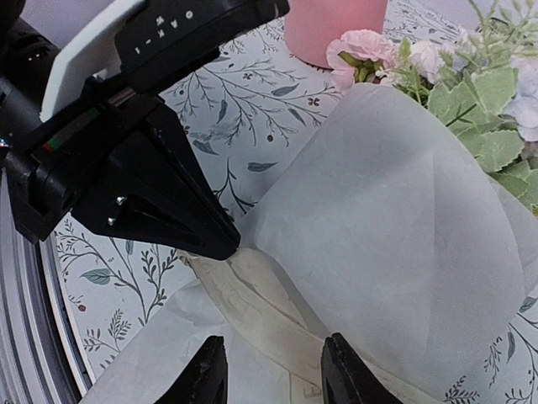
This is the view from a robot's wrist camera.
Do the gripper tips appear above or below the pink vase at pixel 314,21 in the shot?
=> below
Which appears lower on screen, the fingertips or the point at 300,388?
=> the point at 300,388
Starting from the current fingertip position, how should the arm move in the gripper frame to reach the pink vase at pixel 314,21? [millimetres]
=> right by 47, up by 147 and forward by 254
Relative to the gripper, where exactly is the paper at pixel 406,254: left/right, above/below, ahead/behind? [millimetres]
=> right by 68, up by 6 and forward by 46
